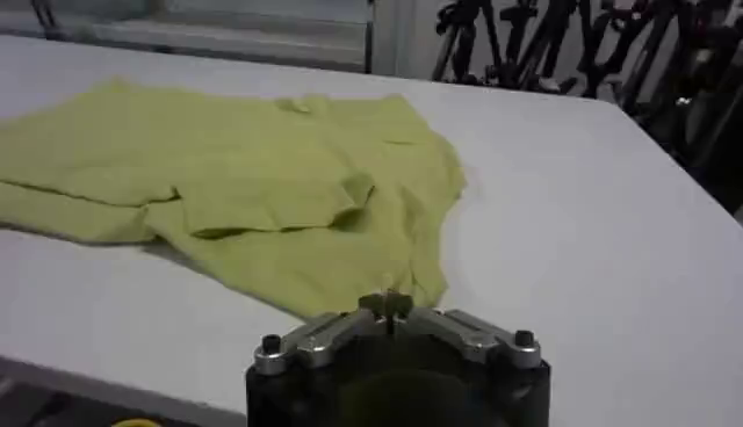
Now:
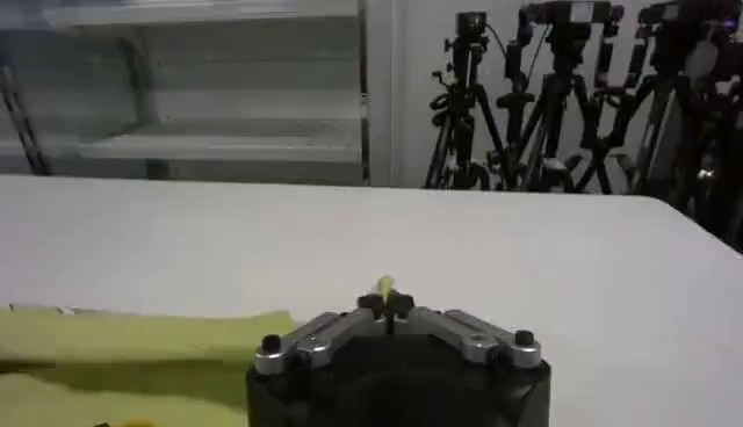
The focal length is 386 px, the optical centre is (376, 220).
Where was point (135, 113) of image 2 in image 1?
[144, 1]
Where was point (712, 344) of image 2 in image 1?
[595, 187]
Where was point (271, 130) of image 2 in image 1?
[279, 27]
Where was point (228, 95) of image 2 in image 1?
out of view
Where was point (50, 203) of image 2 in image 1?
[86, 66]
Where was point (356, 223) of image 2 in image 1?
[351, 99]
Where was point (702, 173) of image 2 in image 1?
[681, 101]
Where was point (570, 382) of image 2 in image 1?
[485, 196]
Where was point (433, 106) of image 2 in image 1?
[441, 15]
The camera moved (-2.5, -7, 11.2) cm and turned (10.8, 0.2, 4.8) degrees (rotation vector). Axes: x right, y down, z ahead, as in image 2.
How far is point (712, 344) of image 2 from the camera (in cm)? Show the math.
In image 1: (595, 187)
Lens distortion: small
With the camera's turn undone = (595, 187) rotated by (-10.8, -0.2, -4.8) degrees = (592, 242)
Shift in x = 592 - 712 = -120 px
Pixels from centre = 592 - 376 = 216 px
Depth = (focal length * move right - pixels from centre * move ahead) / shift = (386 * (-2.5) - 216 * 11.2) / (-120) = (-965 - 2419.2) / (-120) = -3384.2 / (-120) = 28.2 cm
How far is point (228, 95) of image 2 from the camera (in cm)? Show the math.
In image 1: out of view, so can't triangulate
Depth ≈ 141.2 cm
